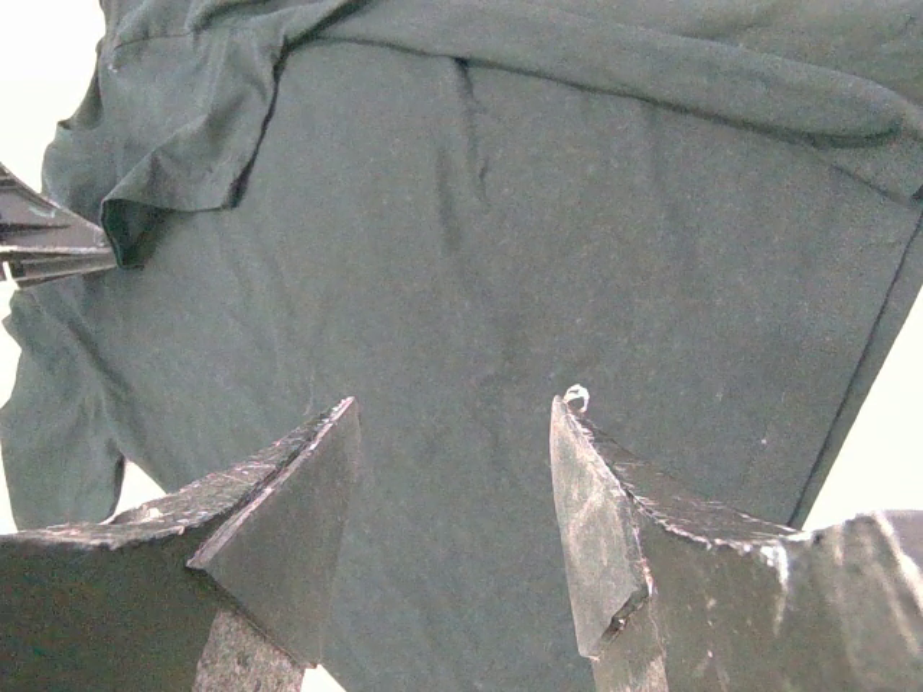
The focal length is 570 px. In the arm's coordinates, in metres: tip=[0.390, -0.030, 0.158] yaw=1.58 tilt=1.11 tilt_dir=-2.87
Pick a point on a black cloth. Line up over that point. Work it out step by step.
Black cloth: at (443, 212)
Going straight down, the gripper lands at: (603, 424)
Gap right in the image ≈ -0.089 m
Gap up in the image ≈ 0.124 m
Image right, in the arm's axes = (cos(yaw), sin(yaw)) = (cos(1.58), sin(1.58)) = (-0.009, 1.000)
Image up, in the arm's axes = (-sin(yaw), cos(yaw)) = (-1.000, -0.009)
Move = gap right × image right + gap up × image up = -0.089 × (-0.009, 1.000) + 0.124 × (-1.000, -0.009) = (-0.123, -0.090) m
Target = tip + move = (0.390, -0.030) + (-0.123, -0.090) = (0.267, -0.120) m
Length of the move = √((-0.123)² + (-0.090)²) = 0.152 m
Lined up to begin with (within 0.02 m)? 0.152 ≥ 0.02, so no
